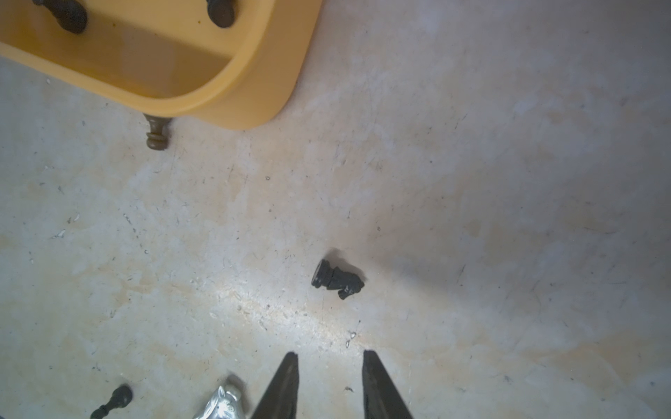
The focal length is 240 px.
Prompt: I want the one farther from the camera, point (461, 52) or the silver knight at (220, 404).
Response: The silver knight at (220, 404)

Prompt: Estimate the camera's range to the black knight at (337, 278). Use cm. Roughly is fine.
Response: 15 cm

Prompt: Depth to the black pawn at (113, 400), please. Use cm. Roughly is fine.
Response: 19 cm

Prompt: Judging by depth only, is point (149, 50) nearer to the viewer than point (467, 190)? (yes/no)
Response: No

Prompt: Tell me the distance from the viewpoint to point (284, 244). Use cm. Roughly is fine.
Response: 16 cm

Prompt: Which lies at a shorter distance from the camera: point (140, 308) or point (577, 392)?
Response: Point (577, 392)

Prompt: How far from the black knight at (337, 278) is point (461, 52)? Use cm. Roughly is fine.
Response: 14 cm

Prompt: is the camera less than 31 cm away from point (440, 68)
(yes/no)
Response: Yes

